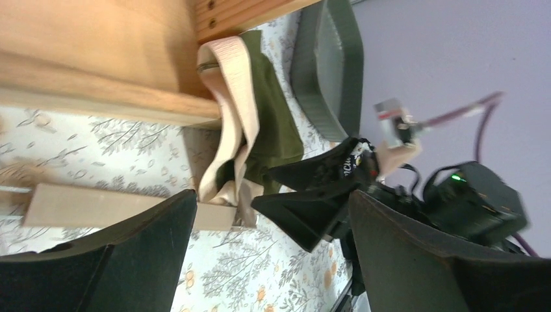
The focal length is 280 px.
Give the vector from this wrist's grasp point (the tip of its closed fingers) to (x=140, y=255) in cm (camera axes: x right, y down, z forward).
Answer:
(-4.1, 1.2, -6.0)

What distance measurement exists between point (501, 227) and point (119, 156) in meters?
0.33

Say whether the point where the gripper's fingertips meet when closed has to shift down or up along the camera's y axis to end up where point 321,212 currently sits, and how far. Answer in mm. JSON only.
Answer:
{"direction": "down", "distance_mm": 33}

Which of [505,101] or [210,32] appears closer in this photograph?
[210,32]

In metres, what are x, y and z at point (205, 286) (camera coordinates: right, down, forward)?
(-0.076, 0.138, 0.299)

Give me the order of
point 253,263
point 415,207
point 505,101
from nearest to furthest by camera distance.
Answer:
point 415,207
point 253,263
point 505,101

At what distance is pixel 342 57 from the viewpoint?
758 millimetres

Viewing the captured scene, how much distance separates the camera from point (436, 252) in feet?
0.23

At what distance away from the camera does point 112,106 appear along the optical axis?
7.57 inches

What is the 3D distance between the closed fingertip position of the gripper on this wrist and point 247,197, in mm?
207

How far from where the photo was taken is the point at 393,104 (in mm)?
263

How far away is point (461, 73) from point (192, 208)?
2.488 ft

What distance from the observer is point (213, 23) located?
29.9 cm

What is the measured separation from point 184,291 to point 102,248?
0.766 feet

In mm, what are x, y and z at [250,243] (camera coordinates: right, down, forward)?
(-35, 113, 370)

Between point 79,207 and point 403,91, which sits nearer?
point 79,207

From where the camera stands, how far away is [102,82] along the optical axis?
173mm

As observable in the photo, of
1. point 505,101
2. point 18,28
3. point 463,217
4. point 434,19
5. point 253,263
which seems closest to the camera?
point 18,28

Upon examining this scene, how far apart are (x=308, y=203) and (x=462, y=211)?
0.14 m

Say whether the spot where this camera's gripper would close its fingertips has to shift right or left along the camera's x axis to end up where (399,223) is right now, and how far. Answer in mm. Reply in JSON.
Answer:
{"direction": "right", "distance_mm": 45}

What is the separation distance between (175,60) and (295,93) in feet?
0.86

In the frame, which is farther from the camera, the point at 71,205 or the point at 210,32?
the point at 210,32

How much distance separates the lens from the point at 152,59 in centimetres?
26.1

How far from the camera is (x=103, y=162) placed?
0.722 ft

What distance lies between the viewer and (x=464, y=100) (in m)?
0.68

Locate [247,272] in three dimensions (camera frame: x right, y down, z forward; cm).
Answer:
(-3.7, 14.8, 36.2)

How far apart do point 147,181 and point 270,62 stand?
0.881 ft
